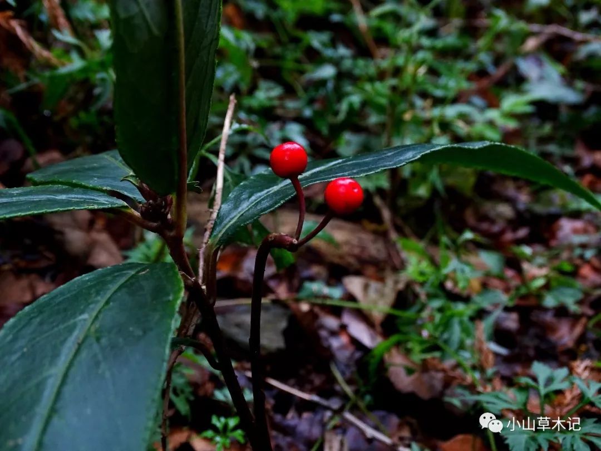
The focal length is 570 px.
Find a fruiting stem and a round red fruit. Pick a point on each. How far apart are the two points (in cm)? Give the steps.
Fruiting stem: at (300, 205), depth ~ 10.3 cm
Round red fruit: at (344, 195), depth ~ 10.0 cm
Gap in the image plane ~ 0.8 cm
Depth gap = 10.3 - 10.0 = 0.3 cm
Straight-line distance = sqrt(gap in the image plane**2 + depth gap**2) = sqrt(0.8**2 + 0.3**2) = 0.9 cm
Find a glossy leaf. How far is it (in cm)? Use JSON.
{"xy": [89, 174], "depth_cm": 12.9}
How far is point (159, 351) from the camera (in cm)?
8.4
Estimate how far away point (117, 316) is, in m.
0.091
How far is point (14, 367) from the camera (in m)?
0.087
